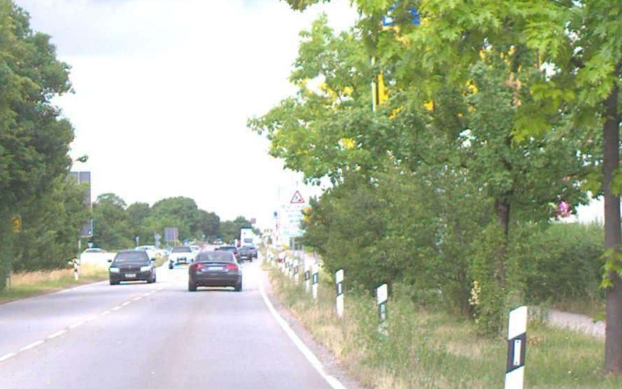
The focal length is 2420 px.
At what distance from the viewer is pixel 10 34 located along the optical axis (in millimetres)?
65089

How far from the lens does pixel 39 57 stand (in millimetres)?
70801

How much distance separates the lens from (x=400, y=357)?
88.6 feet

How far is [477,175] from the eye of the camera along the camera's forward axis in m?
40.9

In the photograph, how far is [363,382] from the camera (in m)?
25.7

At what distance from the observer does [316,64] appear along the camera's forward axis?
190 ft

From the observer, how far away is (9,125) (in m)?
65.8

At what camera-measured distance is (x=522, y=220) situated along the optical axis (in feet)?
112

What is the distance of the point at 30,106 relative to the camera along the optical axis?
6850 centimetres
